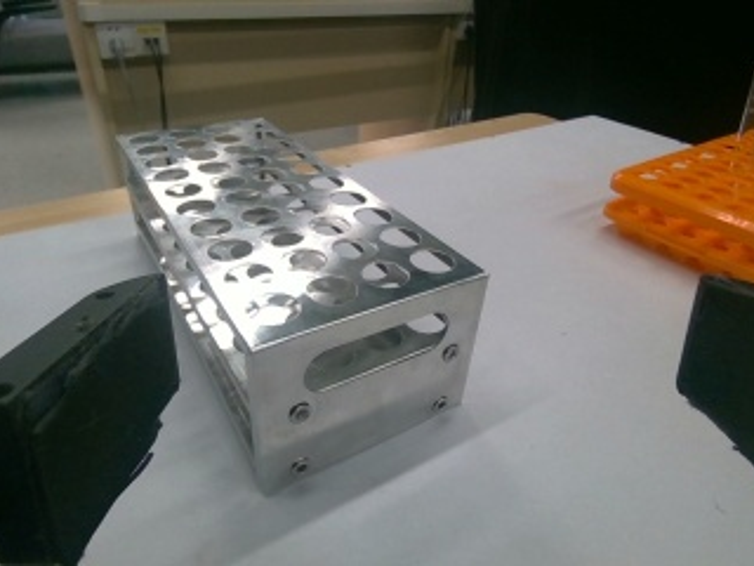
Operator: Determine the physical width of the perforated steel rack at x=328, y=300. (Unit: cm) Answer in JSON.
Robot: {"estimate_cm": 12.1}
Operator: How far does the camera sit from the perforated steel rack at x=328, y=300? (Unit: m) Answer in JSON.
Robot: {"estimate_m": 0.187}
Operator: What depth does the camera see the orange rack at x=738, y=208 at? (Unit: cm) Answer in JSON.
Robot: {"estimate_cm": 34.0}
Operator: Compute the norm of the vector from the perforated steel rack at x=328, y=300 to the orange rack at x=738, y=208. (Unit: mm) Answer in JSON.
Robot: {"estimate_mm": 308}
